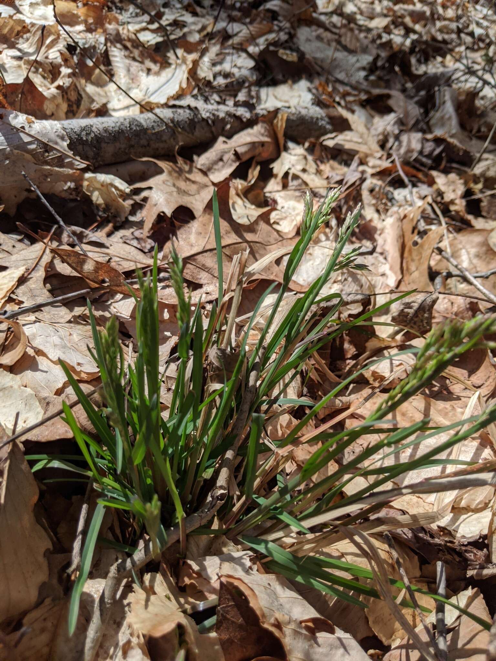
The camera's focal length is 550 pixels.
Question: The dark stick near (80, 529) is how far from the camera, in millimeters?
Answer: ~202 mm

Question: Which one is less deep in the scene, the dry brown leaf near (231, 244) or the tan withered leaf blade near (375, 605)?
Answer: the tan withered leaf blade

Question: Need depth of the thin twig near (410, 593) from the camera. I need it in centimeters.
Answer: ~20.5 cm

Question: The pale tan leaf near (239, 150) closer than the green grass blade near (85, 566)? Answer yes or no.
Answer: no

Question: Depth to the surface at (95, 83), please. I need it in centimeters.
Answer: ~47.2 cm

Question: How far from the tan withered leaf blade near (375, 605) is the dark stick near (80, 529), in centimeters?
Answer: ~12.5 cm

